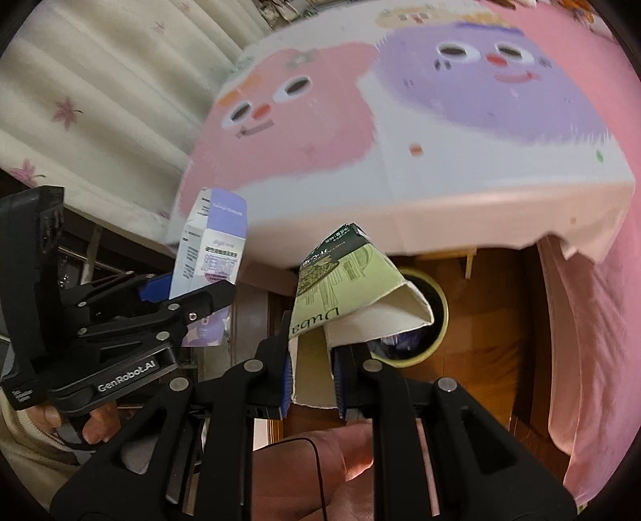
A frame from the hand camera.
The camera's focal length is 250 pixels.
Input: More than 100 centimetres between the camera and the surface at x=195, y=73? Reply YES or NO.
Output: NO
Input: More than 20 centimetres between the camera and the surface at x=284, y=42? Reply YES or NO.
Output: YES
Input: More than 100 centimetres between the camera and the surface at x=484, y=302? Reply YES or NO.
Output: NO
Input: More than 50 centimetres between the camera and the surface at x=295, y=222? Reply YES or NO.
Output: NO
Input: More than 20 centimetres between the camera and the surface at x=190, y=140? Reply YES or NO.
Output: YES
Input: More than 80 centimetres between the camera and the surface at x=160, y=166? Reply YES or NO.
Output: NO
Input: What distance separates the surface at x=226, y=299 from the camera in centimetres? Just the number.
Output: 14.3
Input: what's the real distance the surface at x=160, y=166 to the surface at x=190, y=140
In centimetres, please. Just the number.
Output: 12.9
